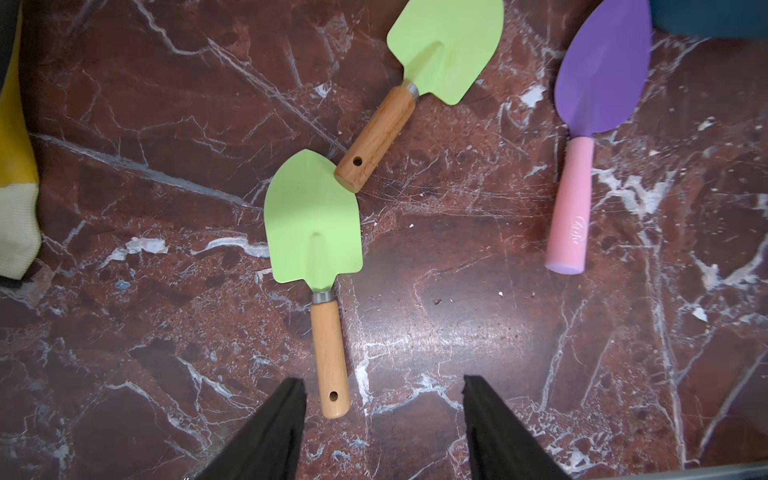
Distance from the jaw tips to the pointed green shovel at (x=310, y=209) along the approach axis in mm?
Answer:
143
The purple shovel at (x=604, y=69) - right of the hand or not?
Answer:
Yes.
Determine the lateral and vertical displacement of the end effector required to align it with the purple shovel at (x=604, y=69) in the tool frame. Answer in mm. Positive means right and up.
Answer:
(180, 105)
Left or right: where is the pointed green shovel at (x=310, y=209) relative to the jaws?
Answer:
left
